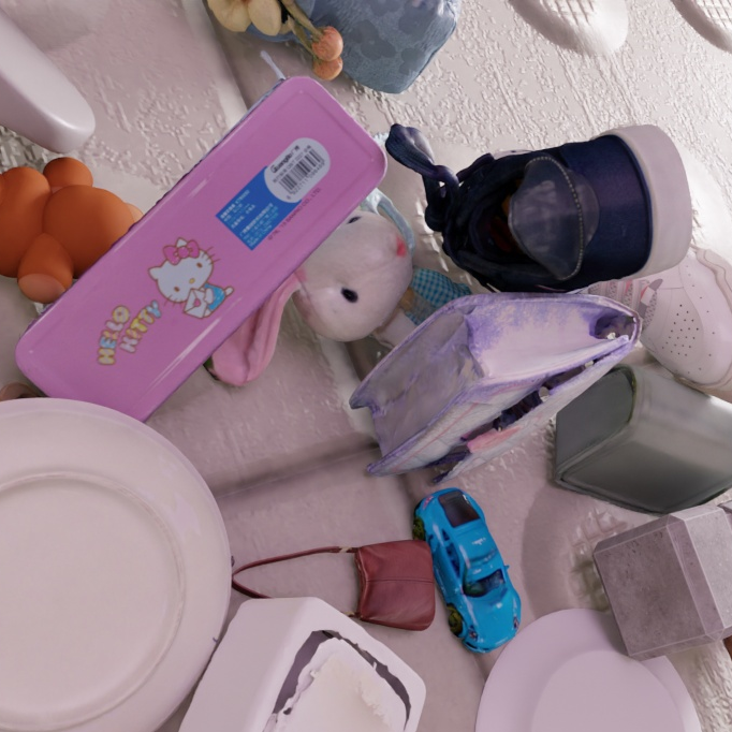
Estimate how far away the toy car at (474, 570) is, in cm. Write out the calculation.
Endpoints: (435, 491), (499, 648)
Real size ≈ 10.7 cm
Apparent size = sqrt((499 - 435)^2 + (648 - 491)^2) = 170 px
Focal length ≈ 980 px
Distance from the camera = focal length * real size / apparent size = 980 * 10.7 / 170 = 61.7 cm
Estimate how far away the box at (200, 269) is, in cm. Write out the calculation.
Endpoints: (341, 105), (51, 397)
Real size ≈ 21.8 cm
Apparent size = sqrt((341 - 51)^2 + (397 - 105)^2) = 412 px
Distance from the camera = focal length * real size / apparent size = 980 * 21.8 / 412 = 51.9 cm
